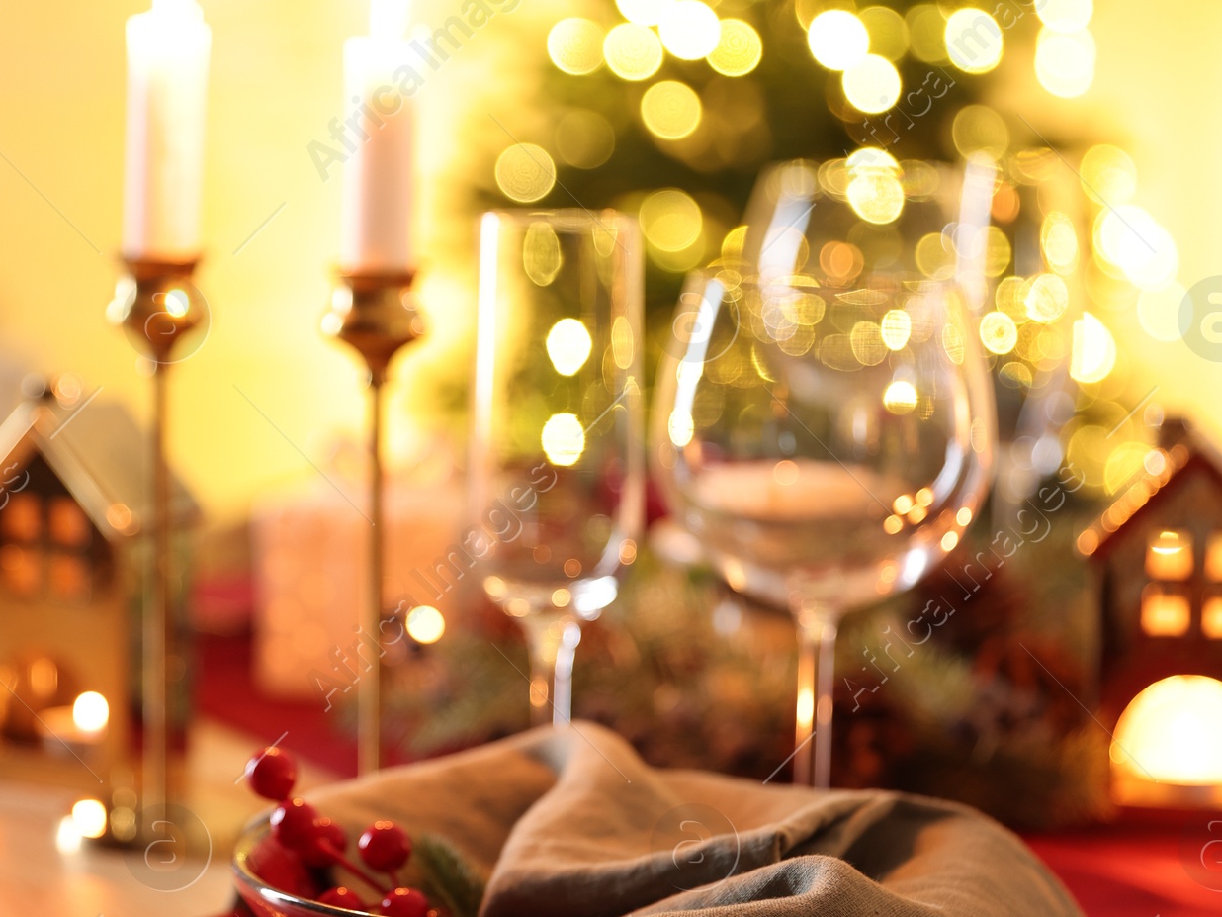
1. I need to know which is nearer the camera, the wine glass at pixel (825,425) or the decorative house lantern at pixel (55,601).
The wine glass is closer to the camera.
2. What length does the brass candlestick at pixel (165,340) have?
I'd say 23.1 centimetres.
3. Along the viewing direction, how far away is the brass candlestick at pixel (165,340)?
136.8 centimetres, roughly.
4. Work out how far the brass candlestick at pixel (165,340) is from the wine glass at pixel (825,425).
Roughly 29.8 centimetres.
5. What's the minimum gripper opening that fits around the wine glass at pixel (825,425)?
Somewhere near 11.8 centimetres.
